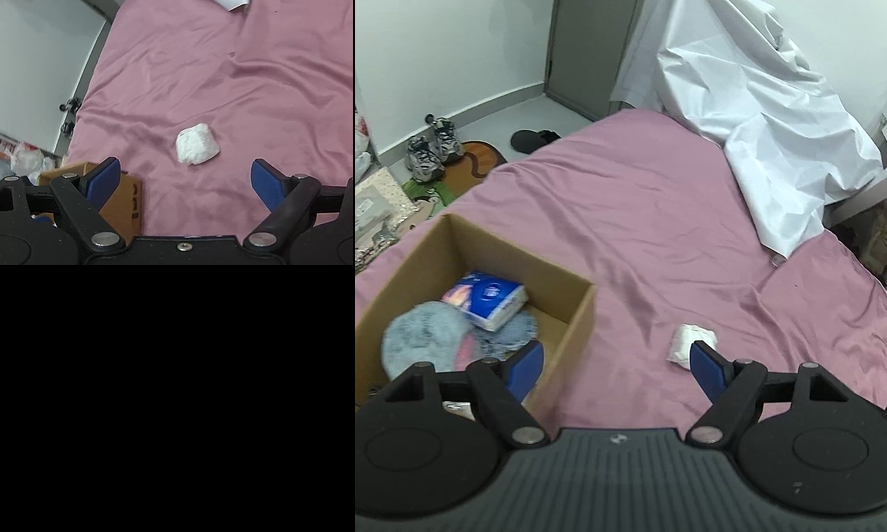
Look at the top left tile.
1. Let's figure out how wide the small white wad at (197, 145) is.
4.6 centimetres
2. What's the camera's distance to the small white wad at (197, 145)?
28.8 centimetres
